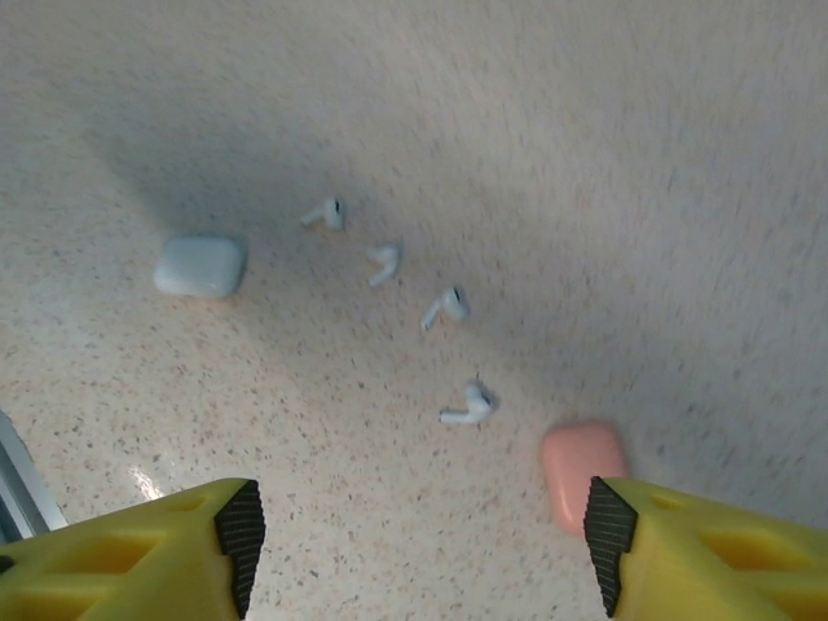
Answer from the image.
the closed white case breadth - 6.0 cm
depth reading for the closed white case - 34.4 cm
